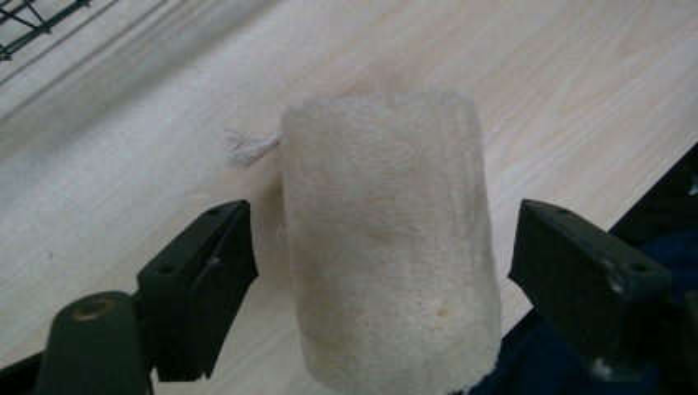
### Measured from the camera, is the loofah roll at pixel (390, 247) farther than the point at (282, 232)? Return a boolean.
False

### In this photo, does the point at (88, 30) lie less than 300 mm from the point the shot was taken from? Return a boolean.
True

### From where this photo was taken, how far away is the point at (565, 236)?
78 mm

### How do the point at (260, 310) and the point at (369, 272) compare, which is closer to the camera?
The point at (369, 272)

